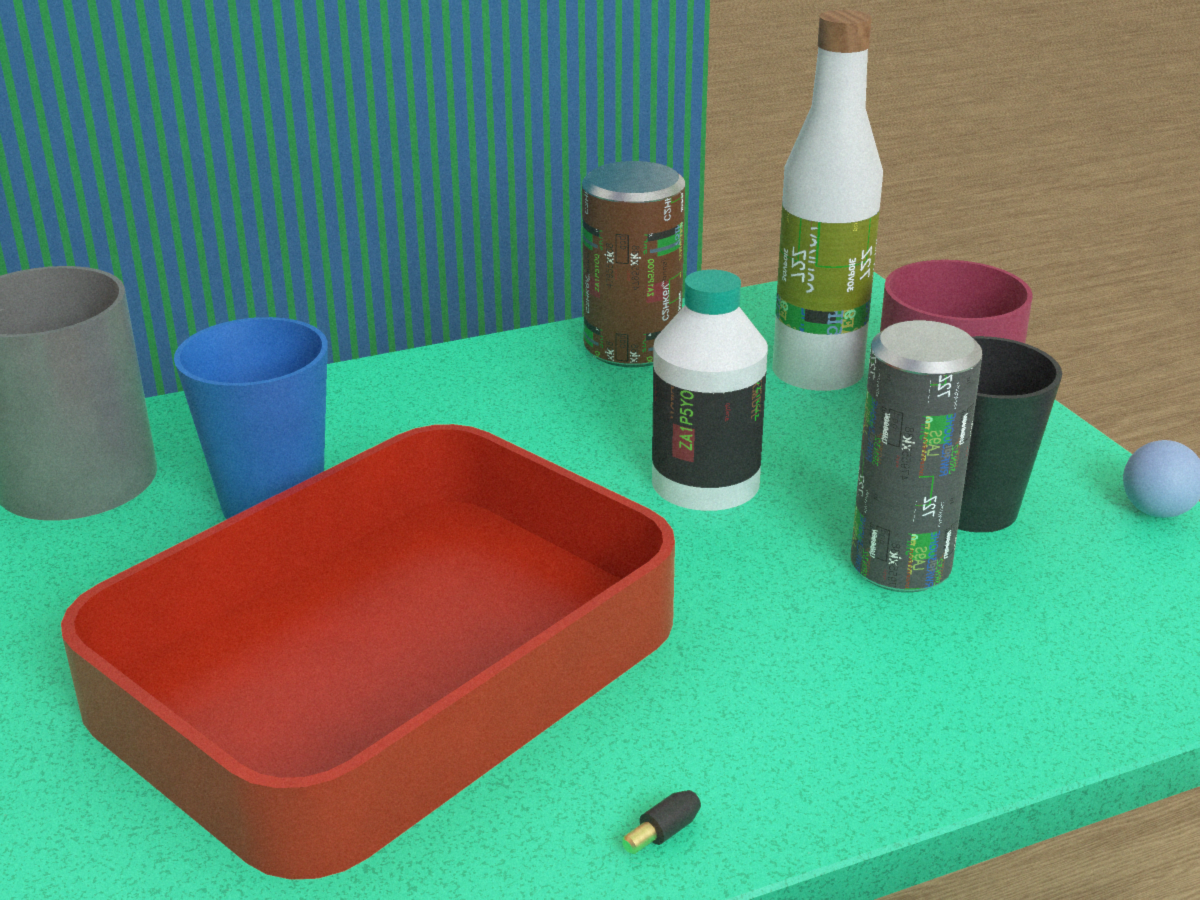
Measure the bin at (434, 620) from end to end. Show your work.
Physical size ≈ 27.2 cm
Edges: (134, 770), (653, 511)
Size in pixels = √((653 - 134)² + (770 - 511)²) = 580 px
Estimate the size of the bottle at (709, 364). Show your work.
Physical size ≈ 13.4 cm
Edges: (703, 509), (714, 270)
Size in pixels = √((714 - 703)² + (509 - 270)²) = 239 px
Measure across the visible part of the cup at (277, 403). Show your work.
Physical size ≈ 7.1 cm
Edges: (196, 430), (325, 388)
Size in pixels = √((325 - 196)² + (430 - 388)²) = 136 px
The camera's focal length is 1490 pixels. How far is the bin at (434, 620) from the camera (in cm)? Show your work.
Depth = focal length · physical size / size in pixels = 1490 · 27.2 / 580 = 69.9 cm
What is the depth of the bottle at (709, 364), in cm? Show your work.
Depth = focal length · physical size / size in pixels = 1490 · 13.4 / 239 = 83.5 cm
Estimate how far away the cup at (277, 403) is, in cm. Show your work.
Depth = focal length · physical size / size in pixels = 1490 · 7.1 / 136 = 77.8 cm
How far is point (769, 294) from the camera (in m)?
1.08
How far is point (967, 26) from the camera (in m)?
4.28
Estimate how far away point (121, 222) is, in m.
1.20
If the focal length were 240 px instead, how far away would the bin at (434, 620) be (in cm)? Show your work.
Depth = focal length · physical size / size in pixels = 240 · 27.2 / 580 = 11.3 cm
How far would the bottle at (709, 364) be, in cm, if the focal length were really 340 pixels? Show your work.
Depth = focal length · physical size / size in pixels = 340 · 13.4 / 239 = 19.1 cm
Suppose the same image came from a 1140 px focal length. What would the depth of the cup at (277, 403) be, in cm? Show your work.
Depth = focal length · physical size / size in pixels = 1140 · 7.1 / 136 = 59.5 cm
